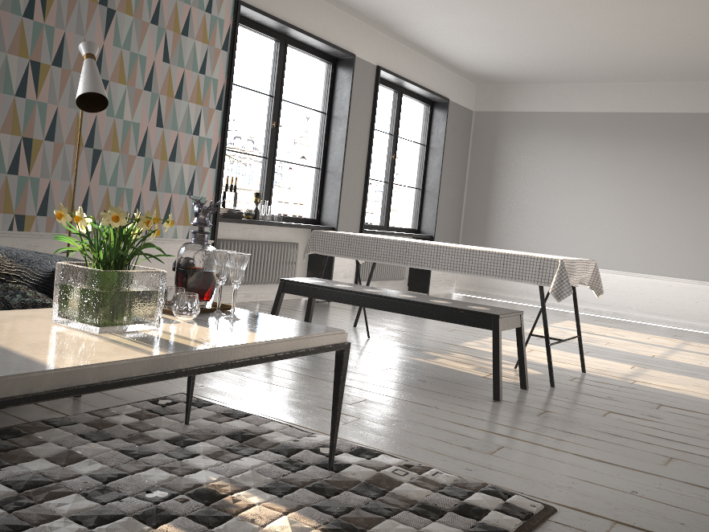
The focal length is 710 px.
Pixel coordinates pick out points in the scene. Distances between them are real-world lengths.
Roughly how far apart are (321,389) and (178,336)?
1770 millimetres

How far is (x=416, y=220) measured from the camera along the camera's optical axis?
9483 mm

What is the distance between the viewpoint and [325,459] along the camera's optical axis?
2.58m

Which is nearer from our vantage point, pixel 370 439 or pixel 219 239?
pixel 370 439

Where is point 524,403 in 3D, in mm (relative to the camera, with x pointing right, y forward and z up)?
(919, 3863, -739)

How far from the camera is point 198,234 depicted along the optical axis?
258 centimetres

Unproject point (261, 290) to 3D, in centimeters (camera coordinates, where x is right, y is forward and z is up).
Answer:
(-92, 708, -24)

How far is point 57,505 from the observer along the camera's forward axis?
200cm

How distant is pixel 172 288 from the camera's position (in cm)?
242

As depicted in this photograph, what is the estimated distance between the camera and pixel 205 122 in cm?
577

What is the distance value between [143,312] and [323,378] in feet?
6.62

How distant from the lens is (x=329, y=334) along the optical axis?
2.37 metres

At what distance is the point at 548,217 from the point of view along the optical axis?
9493 mm

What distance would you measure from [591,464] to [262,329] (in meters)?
1.53

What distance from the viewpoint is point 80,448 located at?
2457mm

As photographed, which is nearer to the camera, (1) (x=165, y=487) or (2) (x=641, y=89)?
(1) (x=165, y=487)

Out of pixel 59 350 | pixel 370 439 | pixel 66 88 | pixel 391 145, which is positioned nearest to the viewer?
pixel 59 350

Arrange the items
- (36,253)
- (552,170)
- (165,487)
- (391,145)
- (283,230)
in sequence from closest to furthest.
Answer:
(165,487)
(36,253)
(283,230)
(391,145)
(552,170)

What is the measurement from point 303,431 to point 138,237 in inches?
45.1

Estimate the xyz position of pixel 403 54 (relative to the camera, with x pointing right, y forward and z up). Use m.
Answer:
(0.57, 8.25, 2.49)

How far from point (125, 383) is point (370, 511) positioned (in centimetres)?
89

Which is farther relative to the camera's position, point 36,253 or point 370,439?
point 36,253

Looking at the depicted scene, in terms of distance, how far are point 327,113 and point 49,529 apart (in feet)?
19.9
